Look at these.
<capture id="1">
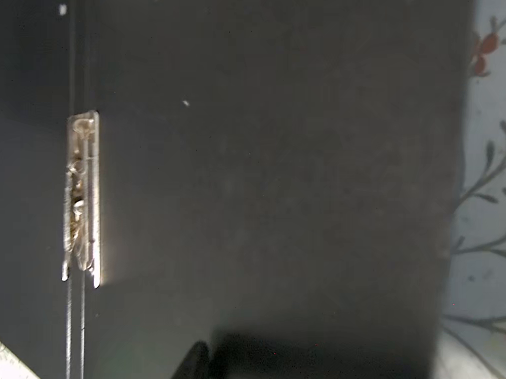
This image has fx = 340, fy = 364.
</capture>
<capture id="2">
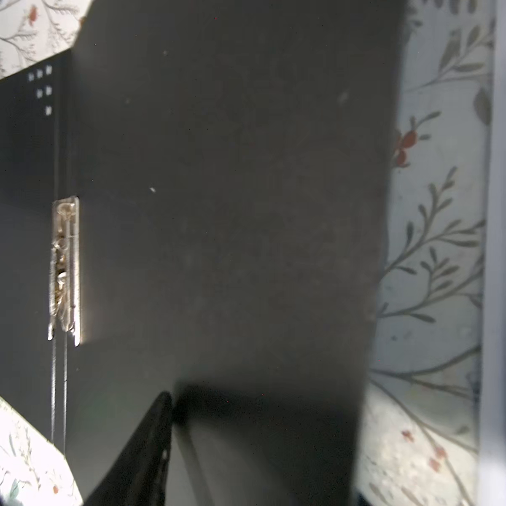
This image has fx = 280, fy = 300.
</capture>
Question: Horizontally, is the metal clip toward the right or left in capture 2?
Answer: left

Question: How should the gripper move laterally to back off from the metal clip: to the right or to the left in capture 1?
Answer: right

